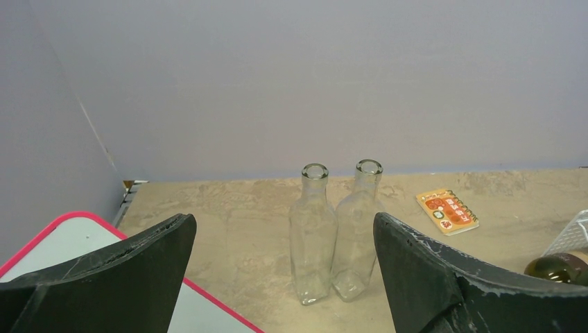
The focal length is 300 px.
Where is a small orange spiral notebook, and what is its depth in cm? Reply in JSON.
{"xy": [452, 216], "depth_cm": 59.6}
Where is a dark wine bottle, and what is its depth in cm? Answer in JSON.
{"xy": [560, 267], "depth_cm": 43.2}
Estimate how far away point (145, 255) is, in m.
0.101
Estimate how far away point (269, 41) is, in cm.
51.6
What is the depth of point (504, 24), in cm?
50.9
